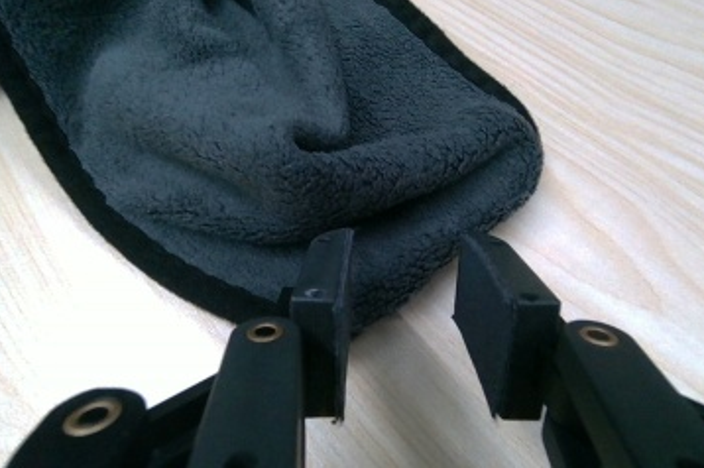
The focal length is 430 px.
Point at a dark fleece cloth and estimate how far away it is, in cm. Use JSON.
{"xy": [248, 122], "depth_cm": 10.0}
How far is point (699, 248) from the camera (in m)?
0.14
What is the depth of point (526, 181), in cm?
12.6
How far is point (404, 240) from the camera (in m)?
0.11
